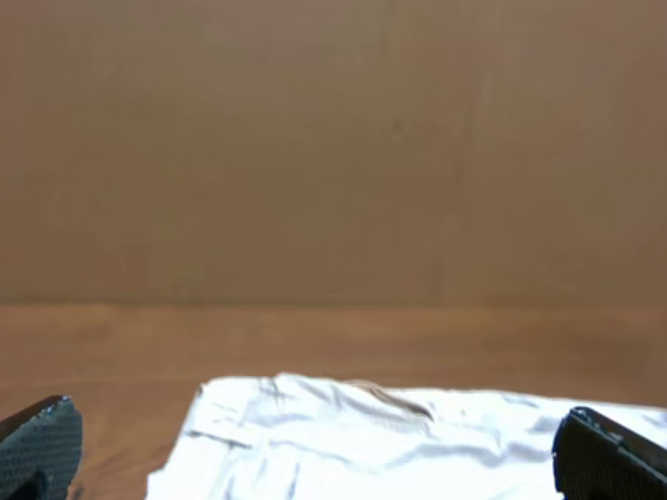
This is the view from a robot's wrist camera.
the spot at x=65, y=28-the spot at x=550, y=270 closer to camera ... the spot at x=65, y=28
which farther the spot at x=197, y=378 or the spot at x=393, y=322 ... the spot at x=393, y=322
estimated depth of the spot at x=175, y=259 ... 61.1 cm
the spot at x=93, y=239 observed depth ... 57.7 cm
